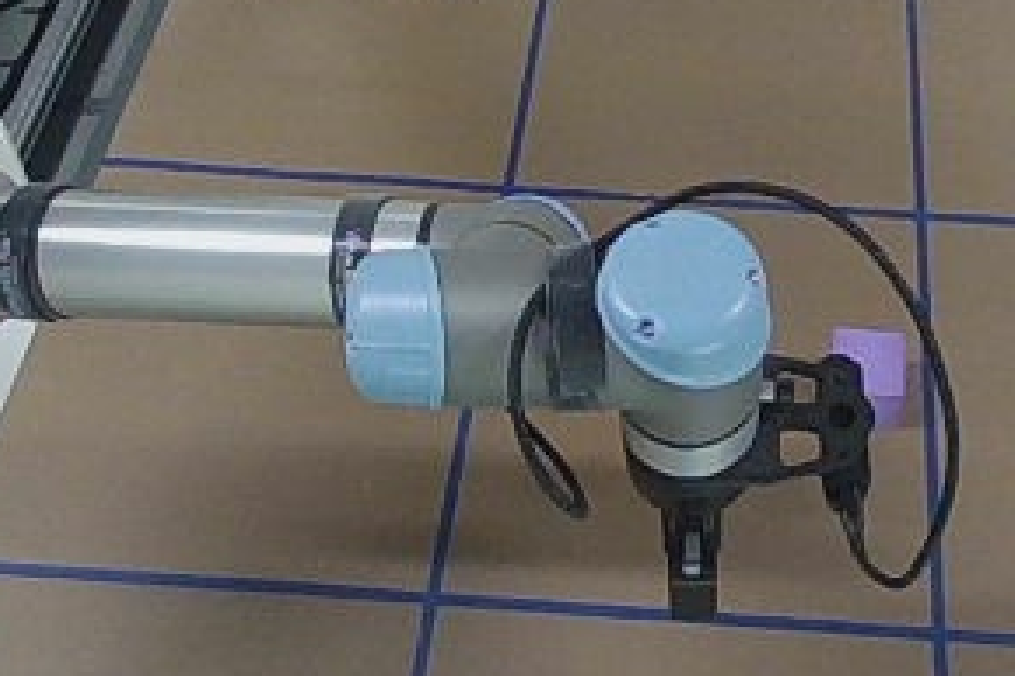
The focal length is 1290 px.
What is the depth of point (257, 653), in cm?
99.4
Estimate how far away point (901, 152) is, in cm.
127.9
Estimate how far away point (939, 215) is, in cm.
123.4
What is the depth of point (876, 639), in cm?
100.1
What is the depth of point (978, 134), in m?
1.292
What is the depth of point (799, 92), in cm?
132.1
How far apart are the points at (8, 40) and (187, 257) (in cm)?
189.3
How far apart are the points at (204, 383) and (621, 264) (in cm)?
69.0
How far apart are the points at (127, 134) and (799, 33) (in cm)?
69.2
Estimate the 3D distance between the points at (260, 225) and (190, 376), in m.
0.479
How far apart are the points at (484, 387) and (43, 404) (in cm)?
70.5
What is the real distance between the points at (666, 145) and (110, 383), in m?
0.552
